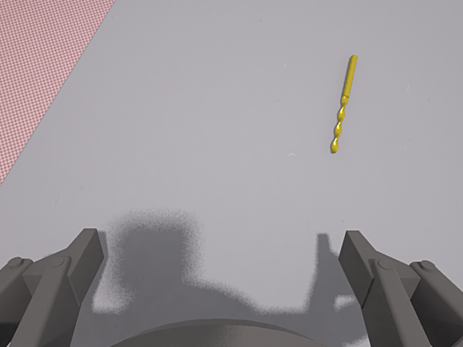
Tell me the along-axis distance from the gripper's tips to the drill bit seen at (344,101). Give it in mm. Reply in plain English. Depth-wise, along the approach, the drill bit seen at (344,101) lies in front of the fingers by 71 mm.
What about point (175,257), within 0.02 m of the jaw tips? Nope.
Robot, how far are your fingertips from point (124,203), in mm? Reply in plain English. Straight-line range from the fingertips to point (124,203): 58 mm.
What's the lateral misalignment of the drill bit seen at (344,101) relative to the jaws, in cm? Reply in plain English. The arm's lateral step to align the jaws with the drill bit seen at (344,101) is 7.0 cm right.
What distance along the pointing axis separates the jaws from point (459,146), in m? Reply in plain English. The along-axis distance from the fingertips to point (459,146) works out to 0.059 m.
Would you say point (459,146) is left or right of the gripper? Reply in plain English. To line up with point (459,146), the gripper must shift right.
